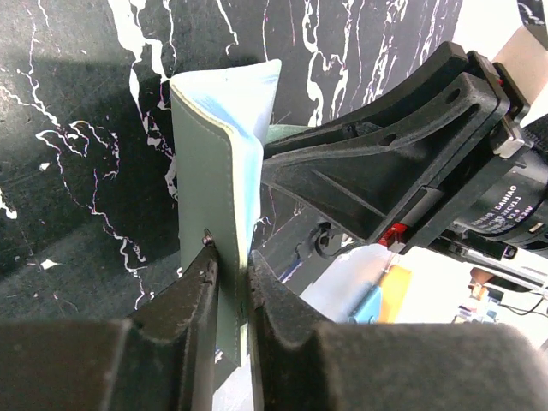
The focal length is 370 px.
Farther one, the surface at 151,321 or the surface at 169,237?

surface at 169,237

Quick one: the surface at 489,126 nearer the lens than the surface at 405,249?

yes

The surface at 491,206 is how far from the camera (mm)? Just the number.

198

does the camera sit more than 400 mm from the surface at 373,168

no

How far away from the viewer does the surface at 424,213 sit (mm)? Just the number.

207

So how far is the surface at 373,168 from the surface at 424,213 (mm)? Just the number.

37

